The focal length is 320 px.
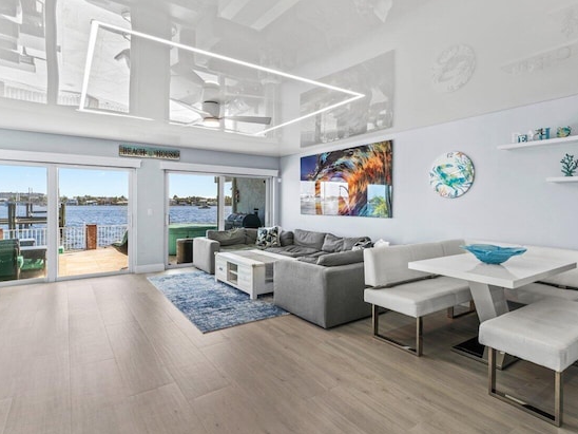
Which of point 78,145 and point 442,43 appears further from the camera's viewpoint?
point 78,145

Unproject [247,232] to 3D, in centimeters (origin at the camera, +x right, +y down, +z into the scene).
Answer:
(-90, 34, 705)

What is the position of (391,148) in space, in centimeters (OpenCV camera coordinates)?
(163, -108, 507)

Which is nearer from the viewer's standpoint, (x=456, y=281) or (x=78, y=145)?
(x=456, y=281)

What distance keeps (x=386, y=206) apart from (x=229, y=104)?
9.62ft

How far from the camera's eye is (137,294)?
4794 mm

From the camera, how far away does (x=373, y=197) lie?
5377 millimetres

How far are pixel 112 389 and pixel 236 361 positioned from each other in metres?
0.92

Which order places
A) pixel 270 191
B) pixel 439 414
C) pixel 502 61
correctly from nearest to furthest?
pixel 439 414
pixel 502 61
pixel 270 191

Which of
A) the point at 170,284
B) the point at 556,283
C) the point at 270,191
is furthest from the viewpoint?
the point at 270,191

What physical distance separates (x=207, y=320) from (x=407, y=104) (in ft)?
10.9

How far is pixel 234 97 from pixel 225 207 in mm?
4168

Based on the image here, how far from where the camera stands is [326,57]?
238cm

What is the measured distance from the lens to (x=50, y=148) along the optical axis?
5.46m

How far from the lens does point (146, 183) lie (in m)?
6.28

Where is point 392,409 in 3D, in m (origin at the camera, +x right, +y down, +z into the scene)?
(0.68, 1.26, 2.11)

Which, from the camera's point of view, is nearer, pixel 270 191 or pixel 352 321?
pixel 352 321

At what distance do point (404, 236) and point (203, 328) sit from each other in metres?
3.19

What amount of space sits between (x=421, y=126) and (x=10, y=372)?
5.17 m

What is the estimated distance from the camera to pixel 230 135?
542cm

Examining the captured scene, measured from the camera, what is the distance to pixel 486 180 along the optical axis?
393 centimetres

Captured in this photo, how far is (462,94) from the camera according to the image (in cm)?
328

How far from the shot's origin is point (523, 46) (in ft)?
7.38
